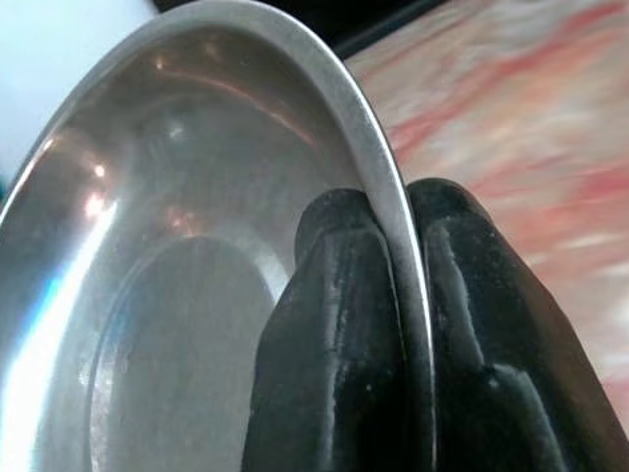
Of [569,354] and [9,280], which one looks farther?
[9,280]

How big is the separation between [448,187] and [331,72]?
30 mm

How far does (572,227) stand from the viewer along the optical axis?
0.246 meters

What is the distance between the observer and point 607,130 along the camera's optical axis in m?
0.293

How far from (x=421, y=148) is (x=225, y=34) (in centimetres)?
30.1

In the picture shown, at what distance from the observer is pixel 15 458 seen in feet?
0.585

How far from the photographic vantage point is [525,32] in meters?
0.492

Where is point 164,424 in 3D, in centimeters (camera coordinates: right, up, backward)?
(-4.0, -5.0, -14.8)

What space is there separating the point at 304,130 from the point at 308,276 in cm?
6.5

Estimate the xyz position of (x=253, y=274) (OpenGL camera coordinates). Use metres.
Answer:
(-0.015, -0.010, -0.138)

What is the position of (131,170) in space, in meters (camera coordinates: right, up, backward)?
(-0.061, 0.022, -0.184)

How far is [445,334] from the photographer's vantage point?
0.062 m

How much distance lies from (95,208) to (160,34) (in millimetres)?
72

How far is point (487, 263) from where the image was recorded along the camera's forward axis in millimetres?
65

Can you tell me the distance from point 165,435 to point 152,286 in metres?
0.047

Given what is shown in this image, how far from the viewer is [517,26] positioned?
519 mm

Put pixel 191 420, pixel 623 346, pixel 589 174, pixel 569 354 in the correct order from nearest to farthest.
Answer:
pixel 569 354, pixel 191 420, pixel 623 346, pixel 589 174

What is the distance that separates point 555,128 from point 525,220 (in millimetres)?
93

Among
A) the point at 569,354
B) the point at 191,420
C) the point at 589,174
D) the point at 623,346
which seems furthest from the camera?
the point at 589,174

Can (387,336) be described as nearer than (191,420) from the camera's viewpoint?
Yes

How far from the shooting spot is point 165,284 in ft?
0.549

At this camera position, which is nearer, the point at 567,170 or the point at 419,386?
the point at 419,386

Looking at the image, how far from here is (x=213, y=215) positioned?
15.6 cm
